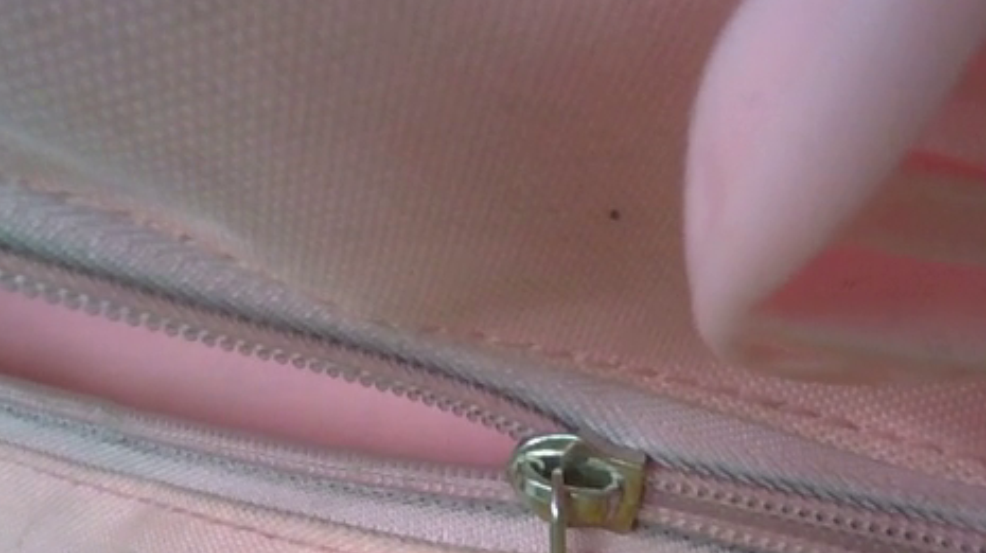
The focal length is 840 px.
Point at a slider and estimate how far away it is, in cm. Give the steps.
Location: (575, 473)
Endpoints: (537, 515), (646, 473)
Span in pixels = √((646 - 537)² + (515 - 473)²) = 117 px
Actual span ≈ 1.2 cm
Distance = focal length · actual span / span in pixels = 840 · 1.2 / 117 = 8.6 cm
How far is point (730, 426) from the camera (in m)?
0.088
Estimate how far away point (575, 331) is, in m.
0.088
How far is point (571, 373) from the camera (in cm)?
8.9
